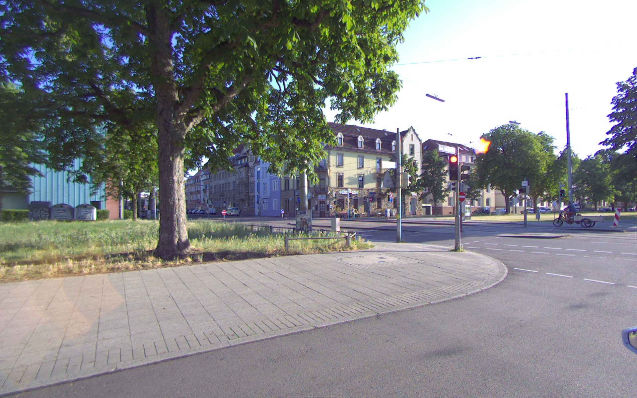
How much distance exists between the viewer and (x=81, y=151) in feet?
37.3

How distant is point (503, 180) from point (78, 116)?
6082 cm

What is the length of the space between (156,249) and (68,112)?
521cm

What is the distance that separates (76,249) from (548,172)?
72.9 m

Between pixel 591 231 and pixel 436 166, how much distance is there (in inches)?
1302

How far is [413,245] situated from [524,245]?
4315 millimetres

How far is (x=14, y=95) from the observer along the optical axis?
901 centimetres

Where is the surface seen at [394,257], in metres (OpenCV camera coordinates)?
(1.87, 1.38, 8.32)

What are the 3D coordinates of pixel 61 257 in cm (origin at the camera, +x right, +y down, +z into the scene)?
(-554, 115, 699)

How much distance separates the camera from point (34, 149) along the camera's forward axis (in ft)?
82.8

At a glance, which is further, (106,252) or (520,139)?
(520,139)

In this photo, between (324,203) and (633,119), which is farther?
(324,203)

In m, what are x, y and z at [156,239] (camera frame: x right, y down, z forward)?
(-3.88, 0.88, 7.69)

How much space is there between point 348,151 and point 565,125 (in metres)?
32.9

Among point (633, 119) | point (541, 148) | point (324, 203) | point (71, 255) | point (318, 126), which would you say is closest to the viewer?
point (71, 255)

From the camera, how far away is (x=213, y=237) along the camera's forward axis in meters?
11.8

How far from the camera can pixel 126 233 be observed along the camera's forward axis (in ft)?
38.5

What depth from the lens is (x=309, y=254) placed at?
8.37 m

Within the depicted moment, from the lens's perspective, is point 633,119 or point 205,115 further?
point 633,119

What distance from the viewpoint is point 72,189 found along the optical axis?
38.1 meters

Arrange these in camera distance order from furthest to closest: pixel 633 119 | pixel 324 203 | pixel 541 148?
pixel 541 148
pixel 324 203
pixel 633 119

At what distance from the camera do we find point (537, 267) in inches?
306

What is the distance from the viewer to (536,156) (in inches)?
2175
